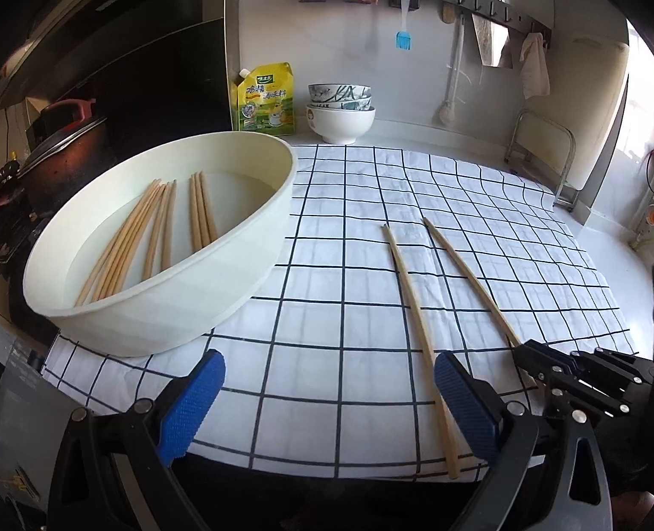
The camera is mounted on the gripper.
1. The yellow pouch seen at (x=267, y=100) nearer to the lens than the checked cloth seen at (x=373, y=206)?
No
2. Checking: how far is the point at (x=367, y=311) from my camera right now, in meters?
About 0.192m
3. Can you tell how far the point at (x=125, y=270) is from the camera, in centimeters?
About 18.2cm
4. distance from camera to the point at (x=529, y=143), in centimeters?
About 42.4cm
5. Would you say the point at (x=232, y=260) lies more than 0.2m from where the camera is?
No
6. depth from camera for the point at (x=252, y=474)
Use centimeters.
About 10.4cm
